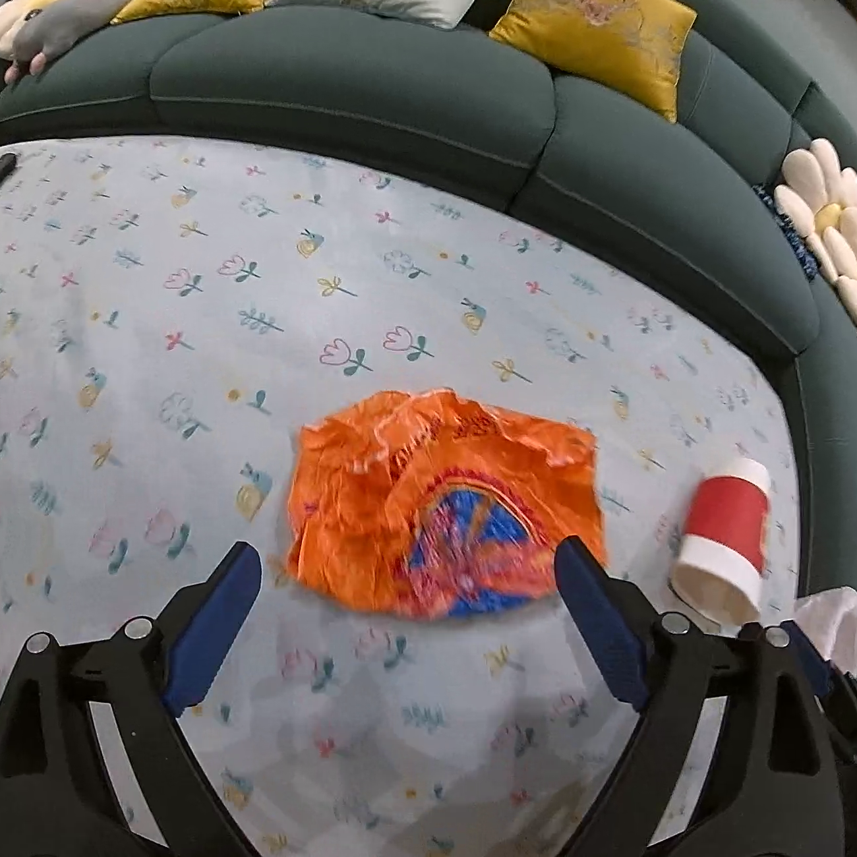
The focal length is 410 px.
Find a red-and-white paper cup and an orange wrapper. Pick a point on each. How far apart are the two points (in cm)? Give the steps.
Red-and-white paper cup: at (719, 566), depth: about 14.5 cm
Orange wrapper: at (434, 504), depth: about 14.8 cm
Offset in the image plane: about 14.8 cm
Depth offset = 14.8 - 14.5 = 0.3 cm
Straight-line distance = sqrt(offset in the image plane^2 + depth offset^2) = sqrt(14.8^2 + 0.3^2) = 14.8 cm
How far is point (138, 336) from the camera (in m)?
0.166
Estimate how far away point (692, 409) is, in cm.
22.1
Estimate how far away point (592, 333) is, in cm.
22.1
